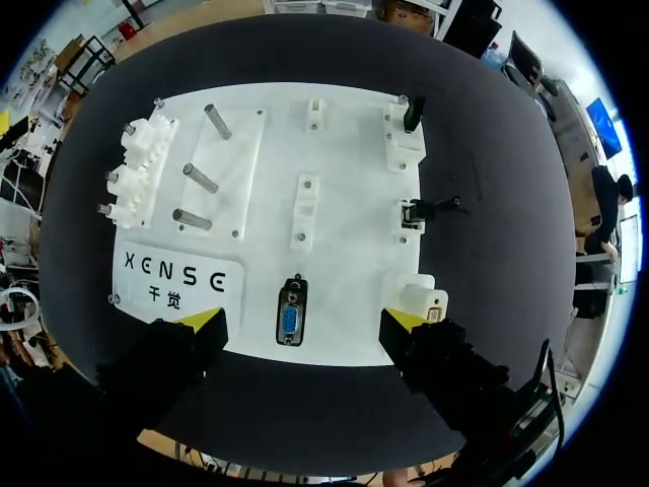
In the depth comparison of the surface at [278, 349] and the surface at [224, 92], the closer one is the surface at [278, 349].
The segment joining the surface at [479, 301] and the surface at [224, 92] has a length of 34 cm.
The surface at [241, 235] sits 16 cm from the camera.
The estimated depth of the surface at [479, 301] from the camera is 16 cm.
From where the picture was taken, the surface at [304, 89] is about 18 cm away.
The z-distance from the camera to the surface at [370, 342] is 15 cm.
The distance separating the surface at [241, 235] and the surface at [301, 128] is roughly 10 cm.
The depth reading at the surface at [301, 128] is 17 cm.
